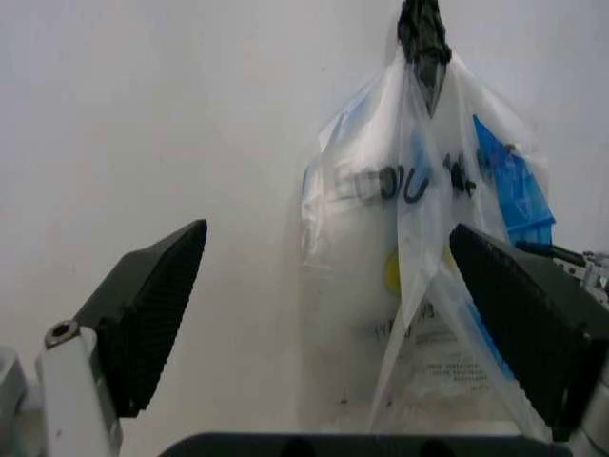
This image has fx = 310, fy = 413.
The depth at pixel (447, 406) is 0.42m.
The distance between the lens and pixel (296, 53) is 0.38m.
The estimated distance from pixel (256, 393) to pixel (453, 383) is 0.27m.
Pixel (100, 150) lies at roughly 0.35m from the camera.
